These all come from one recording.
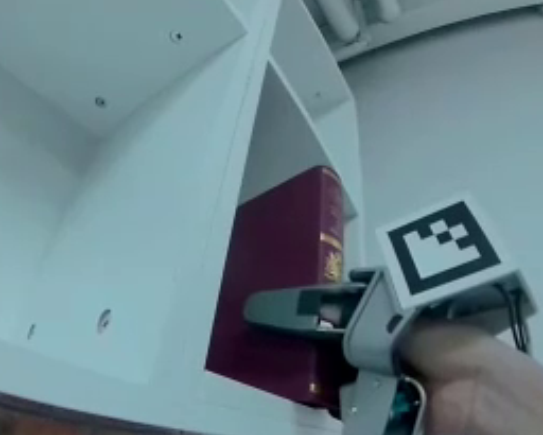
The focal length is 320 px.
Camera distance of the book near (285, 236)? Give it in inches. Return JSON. {"result_in": 11.9}
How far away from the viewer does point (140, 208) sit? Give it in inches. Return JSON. {"result_in": 8.5}
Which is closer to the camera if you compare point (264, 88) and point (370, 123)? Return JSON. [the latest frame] {"result": "point (264, 88)"}
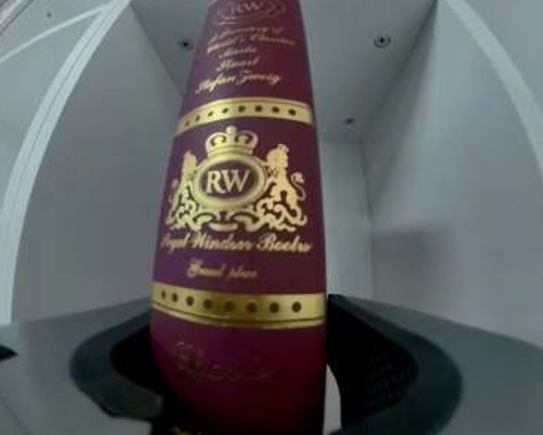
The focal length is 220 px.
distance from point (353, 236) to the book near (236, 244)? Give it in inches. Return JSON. {"result_in": 11.3}
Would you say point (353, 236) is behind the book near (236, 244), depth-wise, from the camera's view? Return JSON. {"result": true}
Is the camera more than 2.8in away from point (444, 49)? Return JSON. {"result": true}
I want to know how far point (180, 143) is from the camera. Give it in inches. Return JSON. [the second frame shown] {"result_in": 2.5}
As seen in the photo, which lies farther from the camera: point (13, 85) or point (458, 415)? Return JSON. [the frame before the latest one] {"result": "point (13, 85)"}
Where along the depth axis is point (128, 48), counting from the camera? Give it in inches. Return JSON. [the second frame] {"result_in": 5.3}
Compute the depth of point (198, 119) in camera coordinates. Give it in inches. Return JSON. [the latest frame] {"result_in": 2.4}
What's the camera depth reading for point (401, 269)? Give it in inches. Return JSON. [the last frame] {"result_in": 8.7}
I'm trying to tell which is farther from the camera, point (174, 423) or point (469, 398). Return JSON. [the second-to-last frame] {"result": "point (469, 398)"}
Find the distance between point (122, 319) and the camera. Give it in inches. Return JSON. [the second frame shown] {"result_in": 2.3}
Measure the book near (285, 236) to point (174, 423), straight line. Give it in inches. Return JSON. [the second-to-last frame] {"result_in": 8.2}
